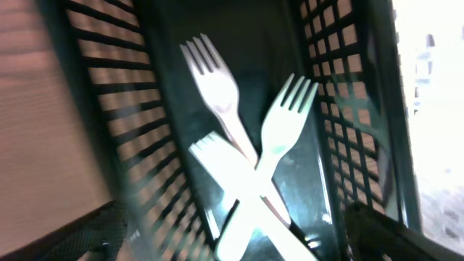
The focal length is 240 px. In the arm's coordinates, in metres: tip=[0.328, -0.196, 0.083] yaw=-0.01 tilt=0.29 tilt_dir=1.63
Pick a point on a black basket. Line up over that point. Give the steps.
Black basket: pixel (324, 39)
Spot straight below the gripper: (235, 156)
Gap right in the picture ≈ 0.053 m
Gap up in the picture ≈ 0.080 m
Picture right, in the arm's axes = (cos(yaw), sin(yaw)) = (cos(-0.01), sin(-0.01)) = (1.000, -0.010)
Picture up, in the arm's axes = (-sin(yaw), cos(yaw)) = (0.010, 1.000)
Move = gap right × picture right + gap up × picture up = 0.053 × (1.000, -0.010) + 0.080 × (0.010, 1.000) = (0.054, 0.079) m
New position = tip + move = (0.328, -0.196) + (0.054, 0.079) = (0.382, -0.117) m
Distance to move = √(0.054² + 0.079²) = 0.096 m
Already lined up (within 0.02 m)? 0.096 ≥ 0.02, so no
